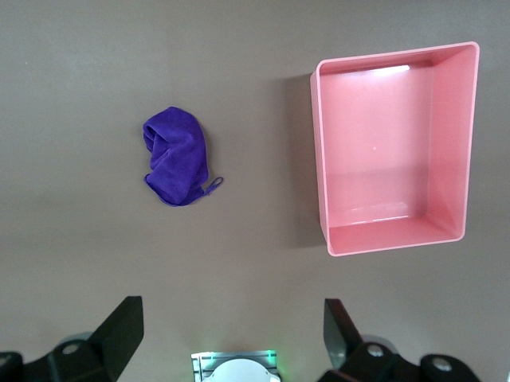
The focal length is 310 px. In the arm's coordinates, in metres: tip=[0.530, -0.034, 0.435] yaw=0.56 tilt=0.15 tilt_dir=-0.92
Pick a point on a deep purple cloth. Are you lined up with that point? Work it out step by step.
Deep purple cloth: at (174, 139)
Where the gripper would land: (245, 163)
Offset right in the picture ≈ -0.118 m
Offset up in the picture ≈ 0.053 m
Picture right, in the arm's axes = (cos(yaw), sin(yaw)) = (cos(0.56), sin(0.56)) = (0.847, 0.531)
Picture up, in the arm's axes = (-sin(yaw), cos(yaw)) = (-0.531, 0.847)
Move = offset right × picture right + offset up × picture up = -0.118 × (0.847, 0.531) + 0.053 × (-0.531, 0.847) = (-0.128, -0.018) m
Target = tip + move = (0.530, -0.034) + (-0.128, -0.018) = (0.402, -0.052) m
Distance to move = √((-0.128)² + (-0.018)²) = 0.129 m
Lined up (within 0.02 m)? 0.129 ≥ 0.02, so no
